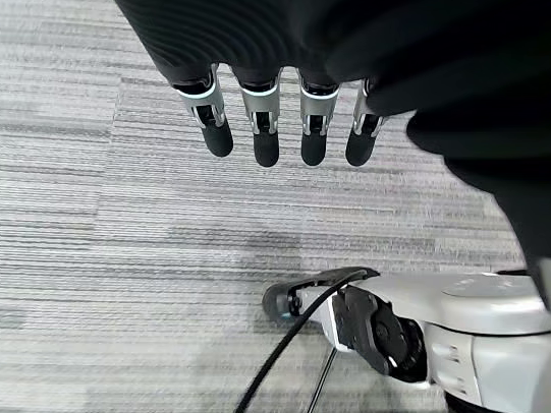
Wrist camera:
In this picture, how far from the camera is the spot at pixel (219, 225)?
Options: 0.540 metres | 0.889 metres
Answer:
0.540 metres
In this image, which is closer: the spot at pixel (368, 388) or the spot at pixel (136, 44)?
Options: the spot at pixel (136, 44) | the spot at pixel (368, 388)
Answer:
the spot at pixel (368, 388)
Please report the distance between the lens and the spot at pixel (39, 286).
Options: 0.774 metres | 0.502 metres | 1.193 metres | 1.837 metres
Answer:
0.502 metres
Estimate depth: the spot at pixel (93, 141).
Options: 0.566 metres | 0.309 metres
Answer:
0.566 metres
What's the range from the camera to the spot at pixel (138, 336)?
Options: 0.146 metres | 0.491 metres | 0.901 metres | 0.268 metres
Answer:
0.491 metres
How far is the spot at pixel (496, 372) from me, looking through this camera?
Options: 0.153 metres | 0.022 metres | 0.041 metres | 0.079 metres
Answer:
0.153 metres
